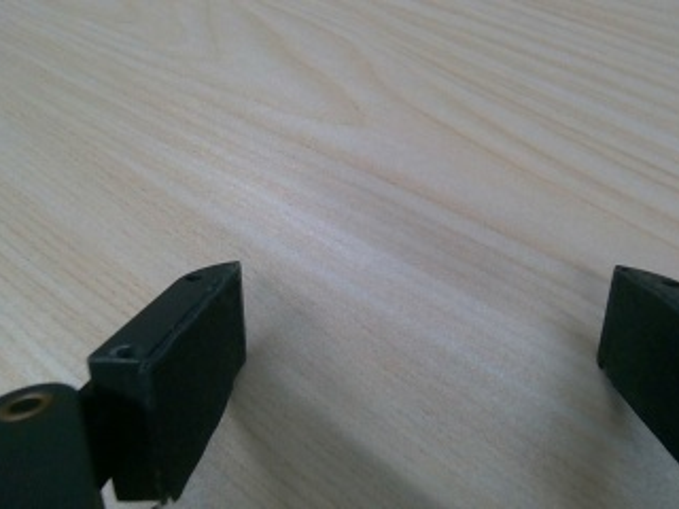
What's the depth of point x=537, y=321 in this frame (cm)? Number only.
10.4

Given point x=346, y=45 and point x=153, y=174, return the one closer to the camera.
point x=153, y=174

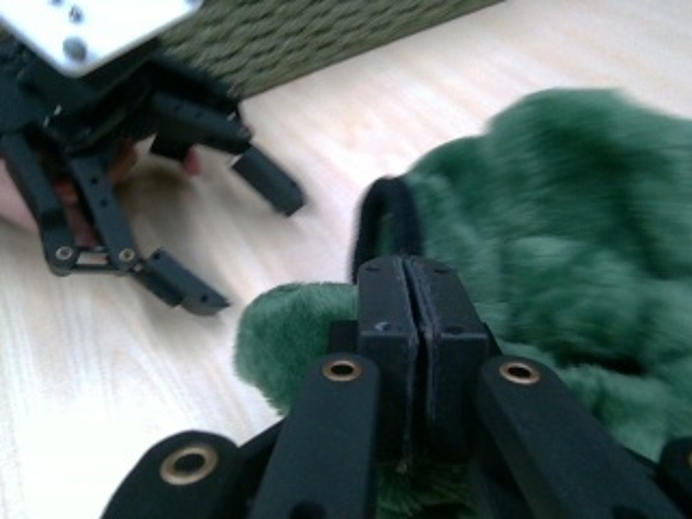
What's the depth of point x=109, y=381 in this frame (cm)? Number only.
21.4

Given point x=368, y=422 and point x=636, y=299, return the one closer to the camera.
point x=368, y=422

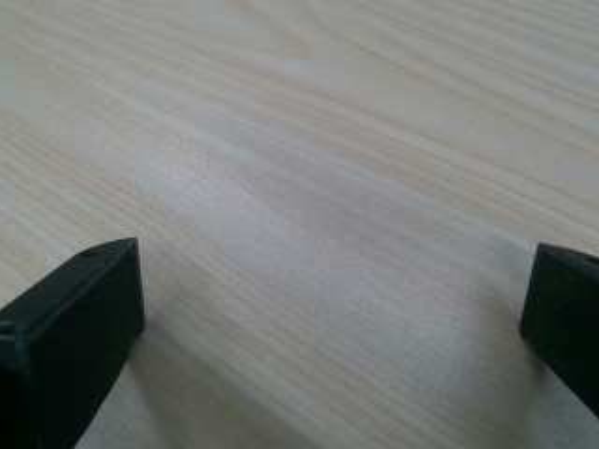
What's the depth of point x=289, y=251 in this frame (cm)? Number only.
10.8

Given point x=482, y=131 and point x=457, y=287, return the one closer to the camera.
point x=457, y=287

